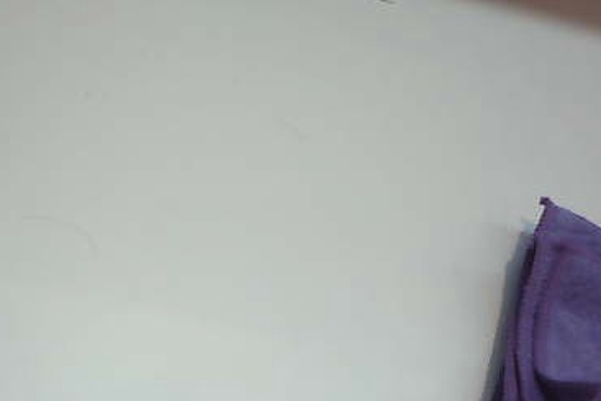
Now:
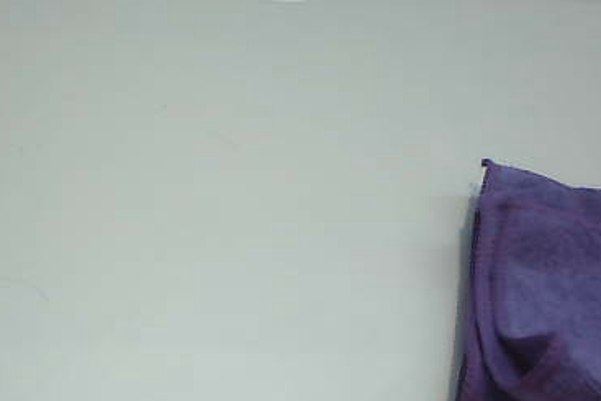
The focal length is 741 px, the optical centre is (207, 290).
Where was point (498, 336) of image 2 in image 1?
[536, 375]
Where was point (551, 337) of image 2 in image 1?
[597, 388]
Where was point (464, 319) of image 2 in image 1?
[500, 351]
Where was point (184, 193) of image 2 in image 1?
[243, 171]
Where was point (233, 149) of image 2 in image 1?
[296, 137]
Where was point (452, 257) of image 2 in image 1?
[496, 288]
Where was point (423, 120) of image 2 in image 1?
[486, 146]
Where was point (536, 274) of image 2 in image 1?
[579, 321]
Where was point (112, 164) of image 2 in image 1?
[176, 127]
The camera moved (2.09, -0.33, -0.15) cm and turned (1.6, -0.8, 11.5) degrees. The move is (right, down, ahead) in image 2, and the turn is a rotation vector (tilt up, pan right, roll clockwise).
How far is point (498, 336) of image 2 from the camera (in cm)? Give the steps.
Same point in image 1: (536, 375)
Lens distortion: small
Corrected for the turn = (536, 375) rotated by (-1.6, 0.8, -11.5) degrees = (562, 327)
Disparity in x = 562 − 498 = 64 px
Pixels from centre = 562 − 207 = 355 px
Depth = (focal length × move right − pixels from centre × move ahead) / disparity = (741 × 2.09 − 355 × (-0.15)) / 64 = (1548.69 − (-53.25)) / 64 = 1601.94 / 64 = 25.0 cm
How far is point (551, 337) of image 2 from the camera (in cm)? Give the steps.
Same point in image 1: (597, 388)
Lens distortion: small
Corrected for the turn = (597, 388) rotated by (-1.6, 0.8, -11.5) degrees = (625, 328)
Disparity in x = 625 − 551 = 74 px
Pixels from centre = 625 − 207 = 418 px
Depth = (focal length × move right − pixels from centre × move ahead) / disparity = (741 × 2.09 − 418 × (-0.15)) / 74 = (1548.69 − (-62.7)) / 74 = 1611.39 / 74 = 21.8 cm
